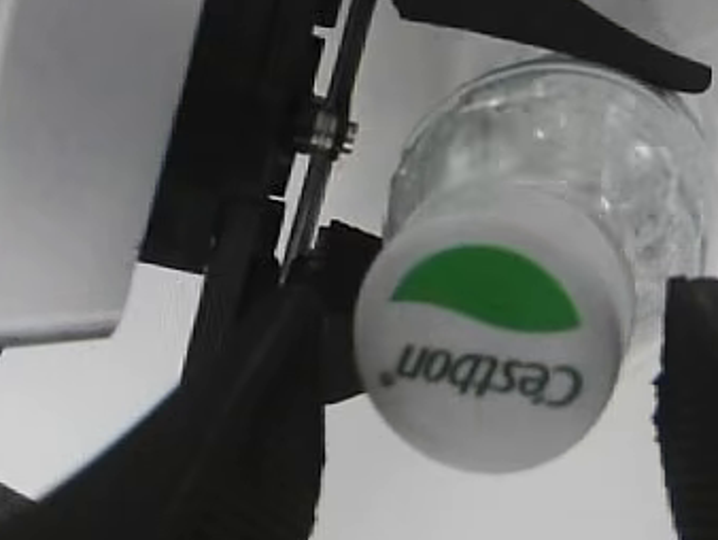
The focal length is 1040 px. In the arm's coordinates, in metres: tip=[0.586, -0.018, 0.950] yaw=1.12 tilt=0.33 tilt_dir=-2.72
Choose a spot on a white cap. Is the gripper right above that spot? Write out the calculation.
White cap: at (496, 326)
Spot straight below the gripper: (504, 343)
Gap right in the picture ≈ -0.002 m
Gap up in the picture ≈ 0.001 m
Picture right, in the arm's axes = (cos(yaw), sin(yaw)) = (cos(1.12), sin(1.12)) = (0.436, 0.900)
Picture up, in the arm's axes = (-sin(yaw), cos(yaw)) = (-0.900, 0.436)
Move = gap right × picture right + gap up × picture up = -0.002 × (0.436, 0.900) + 0.001 × (-0.900, 0.436) = (-0.002, -0.001) m
Target = tip + move = (0.586, -0.018) + (-0.002, -0.001) = (0.584, -0.019) m
Distance to move = √((-0.002)² + (-0.001)²) = 0.002 m
Lined up (within 0.02 m)? 0.002 < 0.02, so yes
